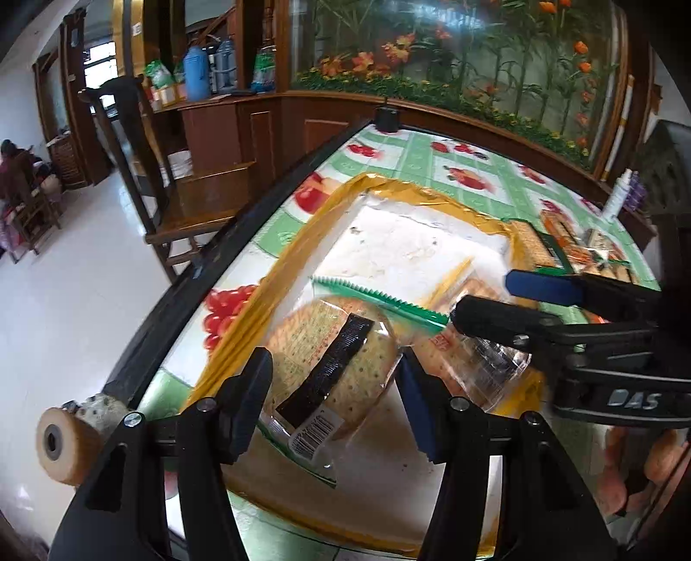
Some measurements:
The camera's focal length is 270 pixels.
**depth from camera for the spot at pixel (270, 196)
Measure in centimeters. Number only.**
29.2

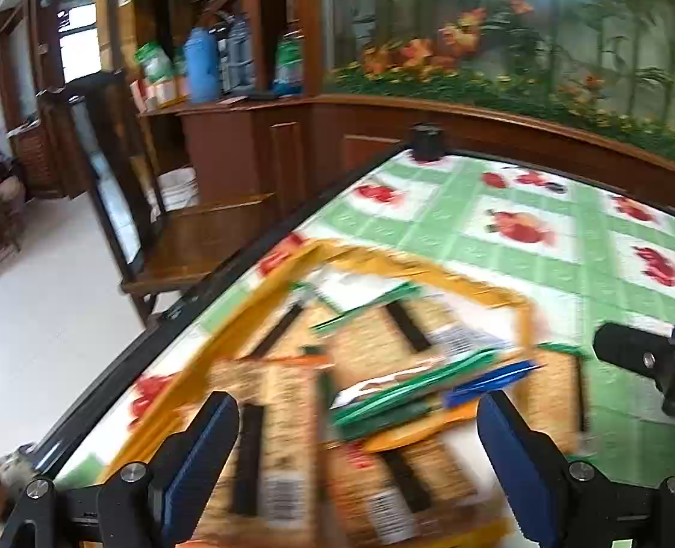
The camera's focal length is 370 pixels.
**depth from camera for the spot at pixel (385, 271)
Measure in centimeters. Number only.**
30.5

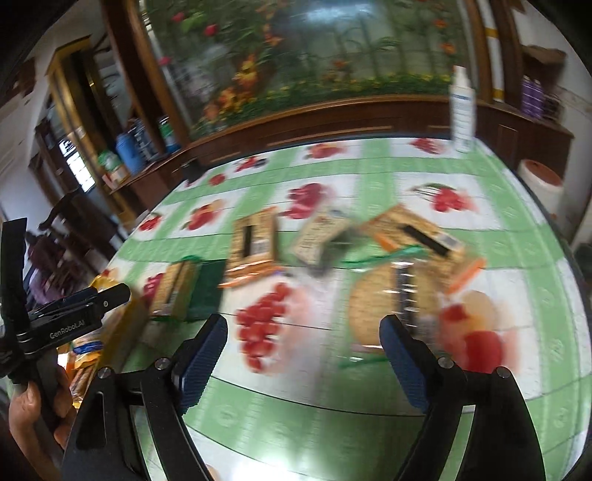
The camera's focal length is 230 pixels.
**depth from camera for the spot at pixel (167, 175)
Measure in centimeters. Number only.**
126.4

